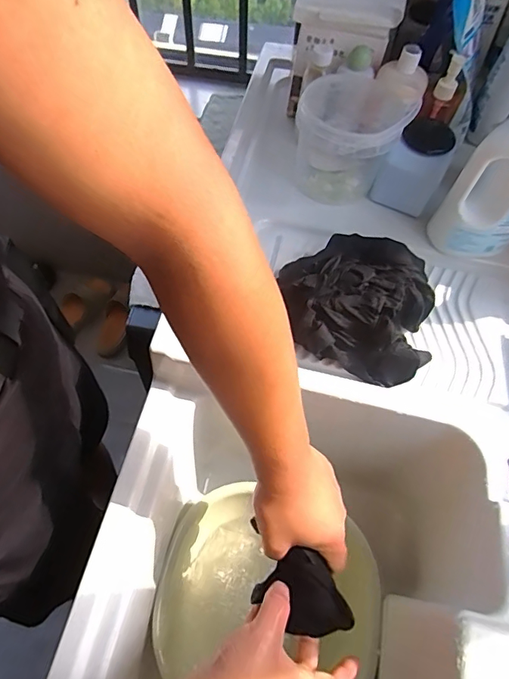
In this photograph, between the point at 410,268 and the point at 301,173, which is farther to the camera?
the point at 301,173

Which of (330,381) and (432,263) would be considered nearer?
(330,381)

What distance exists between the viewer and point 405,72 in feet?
2.234

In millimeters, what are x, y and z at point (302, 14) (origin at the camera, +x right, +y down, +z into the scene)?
(71, -493, 688)

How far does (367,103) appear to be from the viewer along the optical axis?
64.1 cm

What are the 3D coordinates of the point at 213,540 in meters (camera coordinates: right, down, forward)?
(-0.061, 0.296, 0.670)

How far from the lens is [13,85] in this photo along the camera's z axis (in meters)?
0.192

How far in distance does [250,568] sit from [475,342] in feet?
1.431

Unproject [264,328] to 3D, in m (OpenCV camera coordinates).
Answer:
(0.007, -0.008, 0.327)

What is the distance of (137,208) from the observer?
0.839ft

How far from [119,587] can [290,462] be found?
256mm

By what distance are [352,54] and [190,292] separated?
0.585 metres

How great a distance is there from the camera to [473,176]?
1.924 ft

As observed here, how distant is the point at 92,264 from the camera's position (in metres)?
1.751

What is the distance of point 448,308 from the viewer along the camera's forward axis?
0.630m

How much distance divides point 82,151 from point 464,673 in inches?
19.09

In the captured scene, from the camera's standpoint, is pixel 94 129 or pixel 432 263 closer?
pixel 94 129

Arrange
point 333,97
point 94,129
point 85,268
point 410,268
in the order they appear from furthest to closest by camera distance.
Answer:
point 85,268 > point 333,97 > point 410,268 > point 94,129

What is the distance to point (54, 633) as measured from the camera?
1.393 m

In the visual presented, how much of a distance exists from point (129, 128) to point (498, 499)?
48.7cm

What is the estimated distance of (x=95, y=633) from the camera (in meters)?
0.469

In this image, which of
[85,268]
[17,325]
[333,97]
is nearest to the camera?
[17,325]

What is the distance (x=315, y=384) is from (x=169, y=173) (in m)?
0.349
